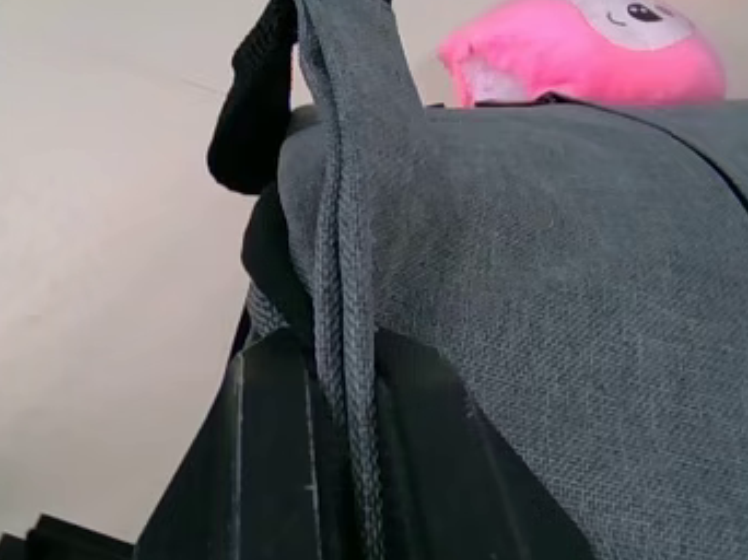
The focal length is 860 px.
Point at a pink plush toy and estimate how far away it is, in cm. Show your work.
Location: (580, 40)
Endpoints: (440, 45), (707, 42)
Size in the image = √((707 - 440)² + (45 - 42)²) = 267 px
Physical size ≈ 10.0 cm
Depth = focal length · physical size / size in the image = 860 · 10.0 / 267 = 32.2 cm
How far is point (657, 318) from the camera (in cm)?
11.8
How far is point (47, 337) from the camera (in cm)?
34.2
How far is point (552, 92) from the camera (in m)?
0.33
